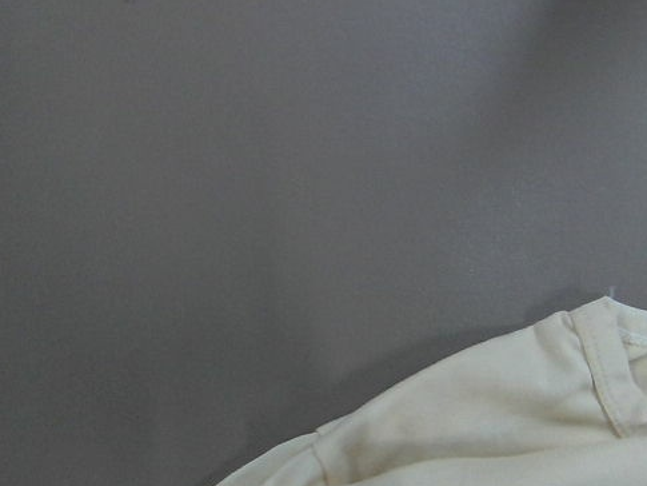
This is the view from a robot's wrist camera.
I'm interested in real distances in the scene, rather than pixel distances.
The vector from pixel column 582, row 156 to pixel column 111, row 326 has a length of 8.5 inches.
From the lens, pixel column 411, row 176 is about 10.5 inches away.
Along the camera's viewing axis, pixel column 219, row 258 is 9.5 inches out.
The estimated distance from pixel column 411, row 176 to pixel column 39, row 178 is 5.8 inches.
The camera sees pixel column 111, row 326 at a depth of 9.0 inches.
